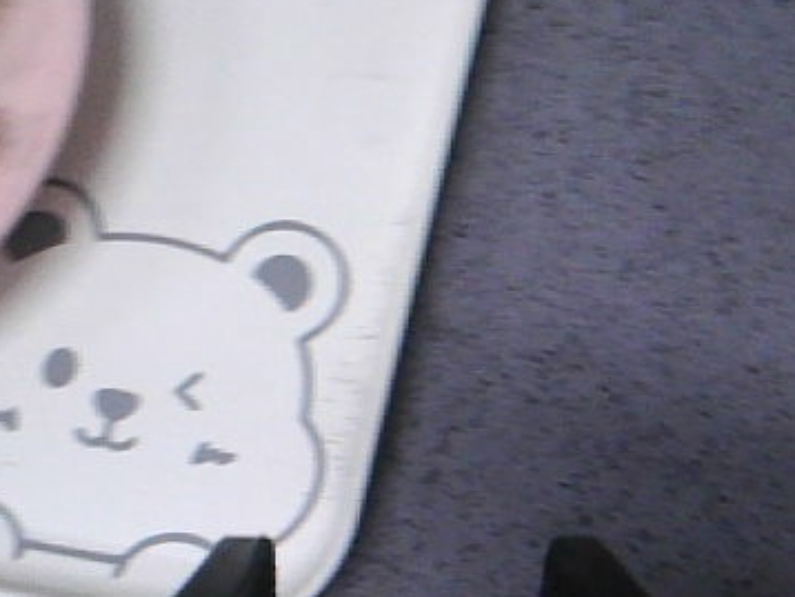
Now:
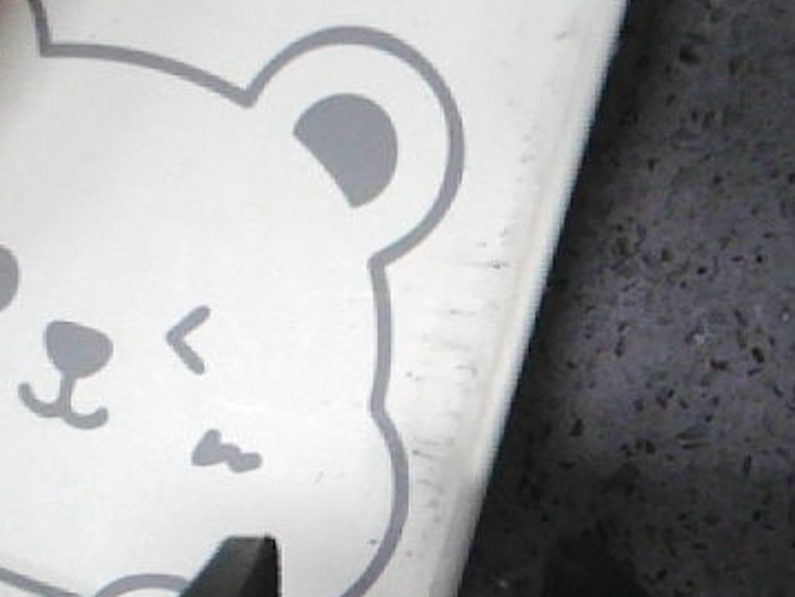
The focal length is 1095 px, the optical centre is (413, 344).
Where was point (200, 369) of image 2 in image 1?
[196, 408]
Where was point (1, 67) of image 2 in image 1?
[70, 247]
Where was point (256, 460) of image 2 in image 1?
[231, 457]
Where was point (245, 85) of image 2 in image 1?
[222, 251]
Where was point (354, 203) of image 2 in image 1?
[288, 310]
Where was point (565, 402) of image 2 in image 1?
[408, 410]
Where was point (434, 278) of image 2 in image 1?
[335, 346]
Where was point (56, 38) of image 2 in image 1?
[107, 230]
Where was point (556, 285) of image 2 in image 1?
[401, 349]
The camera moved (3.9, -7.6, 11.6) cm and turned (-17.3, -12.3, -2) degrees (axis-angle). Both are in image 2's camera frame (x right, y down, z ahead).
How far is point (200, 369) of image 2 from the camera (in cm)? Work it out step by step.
In image 1: (196, 408)
Lens distortion: small
Without the rotation = (196, 408) rotated by (17.3, 12.3, 2) degrees = (437, 69)
Parallax in y = 69 − 369 = -300 px
Pixels from centre = 69 − 344 = -275 px
Depth = (focal length × move down − pixels from centre × move ahead) ÷ parallax = (1095 × (-7.6) − (-275) × 11.6) ÷ (-300) = (-8322 − (-3190)) ÷ (-300) = -5132 ÷ (-300) = 17.1 cm
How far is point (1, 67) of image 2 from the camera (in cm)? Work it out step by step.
In image 1: (70, 247)
Lens distortion: small
Without the rotation = (70, 247) rotated by (17.3, 12.3, 2) degrees = (311, -104)
Parallax in x = 311 − 1 = 310 px
Pixels from centre = 311 − 413 = -102 px
Depth = (focal length × move right − pixels from centre × move ahead) ÷ parallax = (1095 × 3.9 − (-102) × 11.6) ÷ 310 = (4270.5 − (-1183.2)) ÷ 310 = 5453.7 ÷ 310 = 17.6 cm
